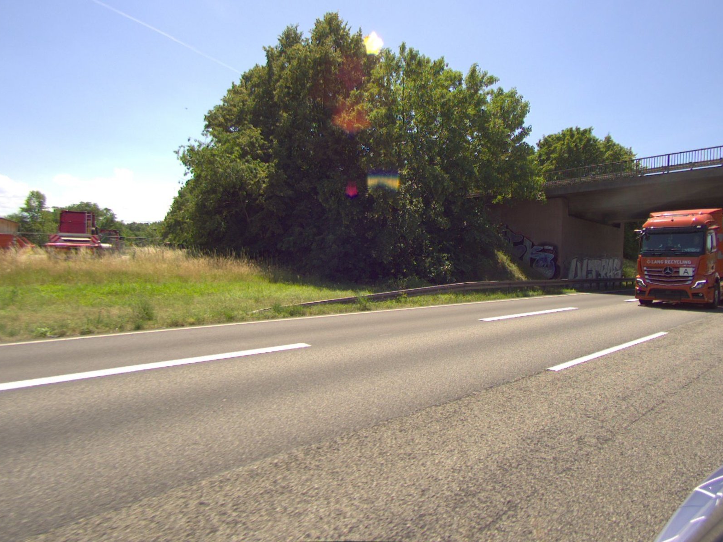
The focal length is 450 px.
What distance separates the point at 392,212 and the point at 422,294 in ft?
36.2

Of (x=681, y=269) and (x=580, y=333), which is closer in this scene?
(x=580, y=333)

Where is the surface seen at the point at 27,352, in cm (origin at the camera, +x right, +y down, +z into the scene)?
(-540, 128, 711)

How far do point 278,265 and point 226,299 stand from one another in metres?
11.6

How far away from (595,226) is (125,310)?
32852 mm

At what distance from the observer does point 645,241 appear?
18236 millimetres

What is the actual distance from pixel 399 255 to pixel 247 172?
9864mm

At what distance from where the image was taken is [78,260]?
1919 cm

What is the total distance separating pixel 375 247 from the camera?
25471mm

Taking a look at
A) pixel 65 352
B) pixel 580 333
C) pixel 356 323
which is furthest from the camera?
pixel 356 323

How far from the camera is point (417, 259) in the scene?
2597cm

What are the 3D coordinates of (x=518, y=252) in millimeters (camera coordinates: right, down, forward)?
(11475, -1323, 33135)

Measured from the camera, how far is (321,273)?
24131 millimetres

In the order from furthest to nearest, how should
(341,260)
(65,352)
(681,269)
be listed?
(341,260) > (681,269) > (65,352)

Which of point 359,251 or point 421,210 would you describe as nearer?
point 359,251

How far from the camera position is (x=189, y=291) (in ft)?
53.1

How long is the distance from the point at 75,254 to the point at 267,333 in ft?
53.1

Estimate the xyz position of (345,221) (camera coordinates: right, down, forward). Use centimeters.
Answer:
(-86, -254, 2404)

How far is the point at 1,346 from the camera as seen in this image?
7.61 meters

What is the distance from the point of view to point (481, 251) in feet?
95.8

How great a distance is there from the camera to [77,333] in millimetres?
9132

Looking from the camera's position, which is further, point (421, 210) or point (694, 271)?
point (421, 210)

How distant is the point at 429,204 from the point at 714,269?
13.1 metres
